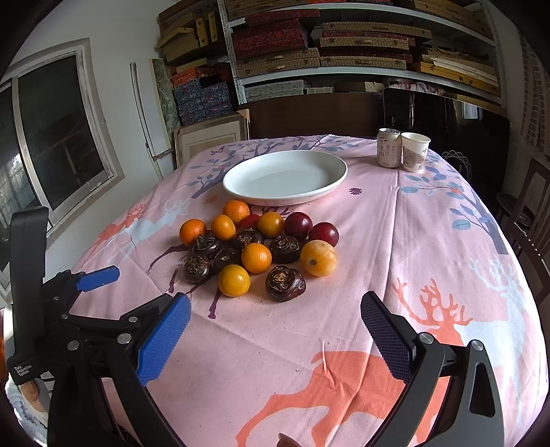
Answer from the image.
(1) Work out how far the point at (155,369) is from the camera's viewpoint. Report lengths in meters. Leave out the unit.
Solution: 0.063
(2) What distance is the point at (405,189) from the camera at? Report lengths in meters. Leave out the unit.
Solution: 0.354
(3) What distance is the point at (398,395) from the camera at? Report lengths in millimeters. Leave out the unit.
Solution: 115
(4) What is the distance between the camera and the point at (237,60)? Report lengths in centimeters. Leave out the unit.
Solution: 101.8
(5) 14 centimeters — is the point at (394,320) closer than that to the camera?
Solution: yep
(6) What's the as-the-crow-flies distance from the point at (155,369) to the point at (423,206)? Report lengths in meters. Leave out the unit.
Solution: 0.403
